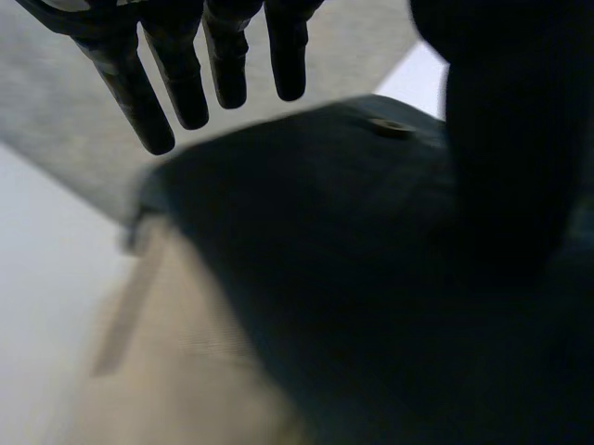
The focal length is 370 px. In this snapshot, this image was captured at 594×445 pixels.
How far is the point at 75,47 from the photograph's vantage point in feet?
1.478

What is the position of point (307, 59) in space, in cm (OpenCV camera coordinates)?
(1.4, -24.4, 53.3)

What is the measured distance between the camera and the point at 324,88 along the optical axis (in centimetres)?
55.0

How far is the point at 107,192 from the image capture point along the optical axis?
19.79 inches

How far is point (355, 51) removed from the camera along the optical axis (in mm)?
549

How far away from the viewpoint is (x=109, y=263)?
42.3 cm

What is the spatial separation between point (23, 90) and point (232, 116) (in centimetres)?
25.7

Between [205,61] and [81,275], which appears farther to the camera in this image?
[205,61]

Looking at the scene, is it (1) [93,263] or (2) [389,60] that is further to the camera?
(2) [389,60]

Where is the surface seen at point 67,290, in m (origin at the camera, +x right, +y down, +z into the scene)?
(-0.226, 0.064, 0.354)

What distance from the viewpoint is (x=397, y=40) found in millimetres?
563

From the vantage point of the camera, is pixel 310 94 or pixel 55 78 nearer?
pixel 55 78

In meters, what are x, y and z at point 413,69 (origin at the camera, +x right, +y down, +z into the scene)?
(0.161, -0.217, 0.505)

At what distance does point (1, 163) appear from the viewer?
0.447 m

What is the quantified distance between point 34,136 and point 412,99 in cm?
47.7

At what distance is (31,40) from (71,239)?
9.72 inches

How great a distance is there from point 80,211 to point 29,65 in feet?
0.611

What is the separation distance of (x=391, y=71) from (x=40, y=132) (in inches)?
19.84

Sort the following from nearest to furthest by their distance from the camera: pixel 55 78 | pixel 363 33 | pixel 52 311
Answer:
1. pixel 52 311
2. pixel 55 78
3. pixel 363 33

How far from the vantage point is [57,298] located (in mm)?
339

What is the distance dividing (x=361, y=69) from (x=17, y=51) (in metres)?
0.454

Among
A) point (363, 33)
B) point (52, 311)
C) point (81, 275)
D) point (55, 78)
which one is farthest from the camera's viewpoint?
point (363, 33)

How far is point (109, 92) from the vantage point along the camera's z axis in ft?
1.548
